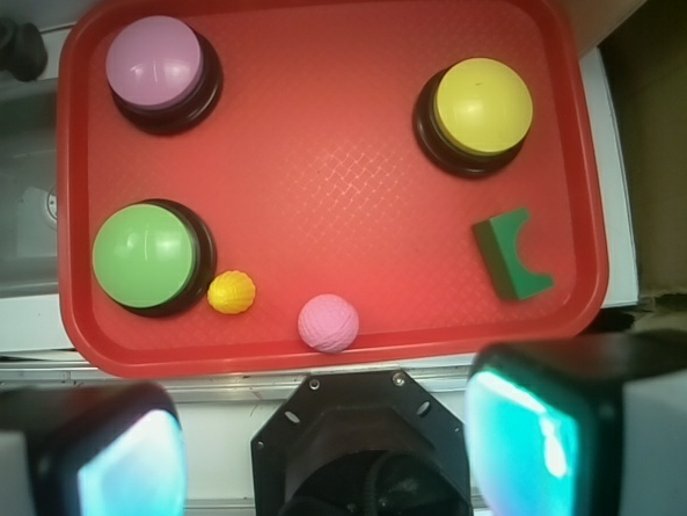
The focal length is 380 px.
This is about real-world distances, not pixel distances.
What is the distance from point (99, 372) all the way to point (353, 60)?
320 mm

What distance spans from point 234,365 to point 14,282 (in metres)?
0.200

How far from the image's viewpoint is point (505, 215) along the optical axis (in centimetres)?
27.9

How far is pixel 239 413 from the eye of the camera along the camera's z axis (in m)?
0.285

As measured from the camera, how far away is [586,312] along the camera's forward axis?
0.288 m

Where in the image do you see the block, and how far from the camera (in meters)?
(510,253), 0.276 meters

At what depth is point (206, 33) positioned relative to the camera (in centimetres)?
30.0

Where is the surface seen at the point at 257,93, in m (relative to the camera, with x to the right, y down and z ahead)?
(-0.067, -0.130, 0.299)

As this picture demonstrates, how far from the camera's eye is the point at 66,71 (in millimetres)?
278

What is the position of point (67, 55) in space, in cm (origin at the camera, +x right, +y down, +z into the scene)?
(-21.8, -16.2, 27.8)

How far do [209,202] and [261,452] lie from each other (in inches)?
7.40

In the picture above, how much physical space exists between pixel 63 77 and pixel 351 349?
30.9cm

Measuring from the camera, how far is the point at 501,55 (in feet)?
1.021

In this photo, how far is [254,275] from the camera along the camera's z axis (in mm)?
288

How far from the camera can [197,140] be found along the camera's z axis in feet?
0.963
